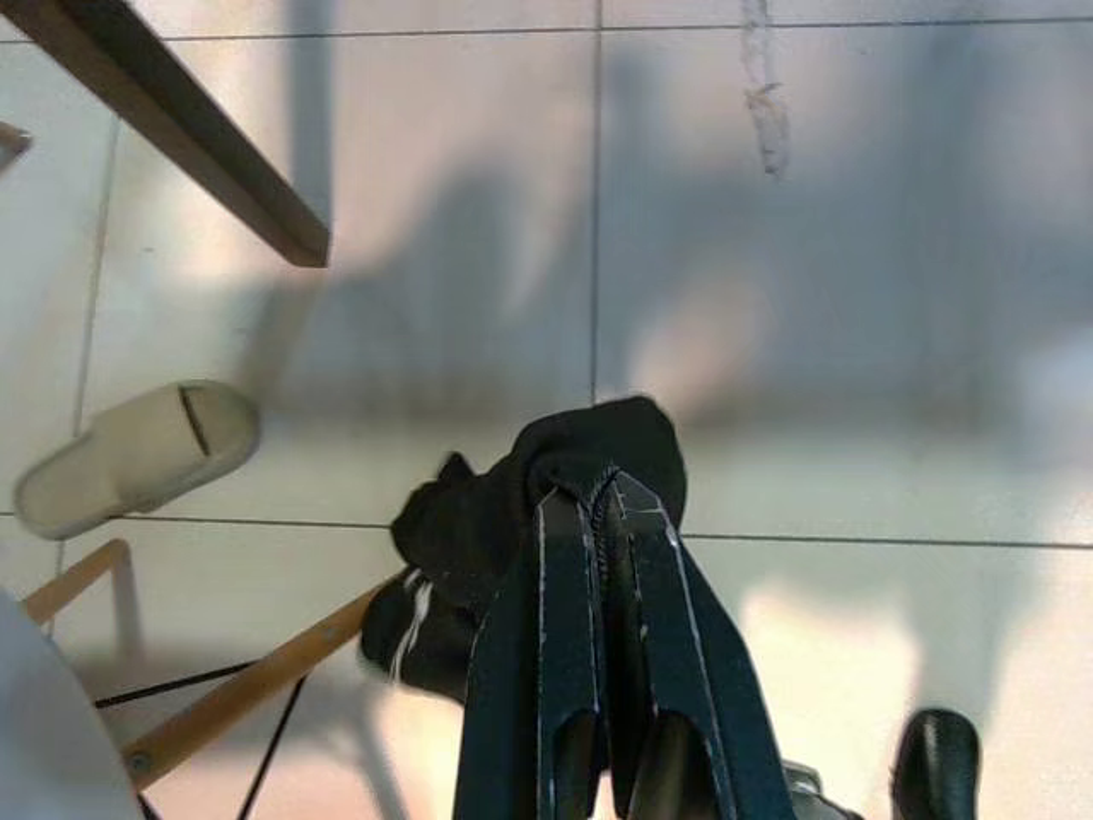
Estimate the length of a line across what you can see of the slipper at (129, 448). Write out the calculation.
Real size: about 10.2 cm
Edges: (111, 410), (157, 505)
Size in the image = sqrt((157 - 111)^2 + (505 - 410)^2) = 106 px
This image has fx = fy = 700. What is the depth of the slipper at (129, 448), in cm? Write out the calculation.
Depth = focal length * real size / size in the image = 700 * 10.2 / 106 = 67.4 cm
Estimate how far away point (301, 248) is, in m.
0.665
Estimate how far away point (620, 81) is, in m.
0.768
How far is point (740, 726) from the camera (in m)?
0.065
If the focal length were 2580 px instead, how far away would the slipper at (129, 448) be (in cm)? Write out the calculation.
Depth = focal length * real size / size in the image = 2580 * 10.2 / 106 = 248.3 cm
